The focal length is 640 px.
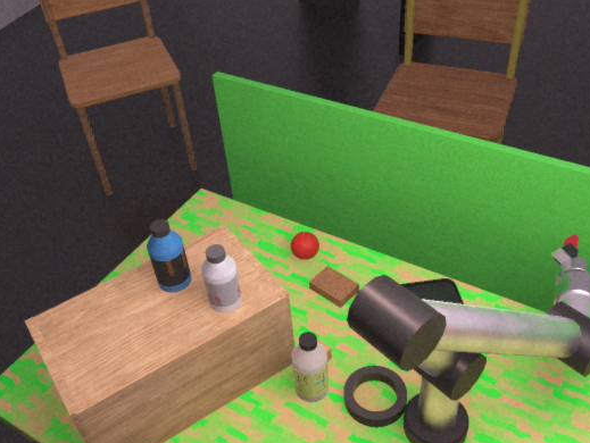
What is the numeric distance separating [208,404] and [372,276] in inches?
17.07

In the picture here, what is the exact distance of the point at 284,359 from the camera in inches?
45.13

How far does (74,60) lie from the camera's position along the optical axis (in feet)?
8.784

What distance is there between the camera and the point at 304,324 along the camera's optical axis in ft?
4.058

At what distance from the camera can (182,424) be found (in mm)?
1071

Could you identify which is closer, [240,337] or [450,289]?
[240,337]

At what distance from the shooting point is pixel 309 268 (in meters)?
1.346

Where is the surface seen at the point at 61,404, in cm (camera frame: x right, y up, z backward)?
(-41.8, -32.9, -113.7)

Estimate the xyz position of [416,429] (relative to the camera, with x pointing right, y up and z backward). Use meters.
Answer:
(0.194, -0.333, -1.018)

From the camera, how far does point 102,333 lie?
1.015 metres

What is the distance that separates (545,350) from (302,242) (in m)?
0.570

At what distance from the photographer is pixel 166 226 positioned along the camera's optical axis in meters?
1.004

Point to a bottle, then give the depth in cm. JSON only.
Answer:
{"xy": [310, 368], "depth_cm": 104.2}

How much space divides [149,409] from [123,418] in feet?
0.142

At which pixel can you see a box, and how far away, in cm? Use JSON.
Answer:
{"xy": [334, 286], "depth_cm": 127.5}

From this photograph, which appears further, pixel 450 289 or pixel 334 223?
pixel 334 223

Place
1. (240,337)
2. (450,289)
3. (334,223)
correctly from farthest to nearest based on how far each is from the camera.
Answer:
(334,223)
(450,289)
(240,337)

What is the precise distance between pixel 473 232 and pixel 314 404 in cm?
52.1

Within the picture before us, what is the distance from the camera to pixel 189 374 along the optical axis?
3.310 feet
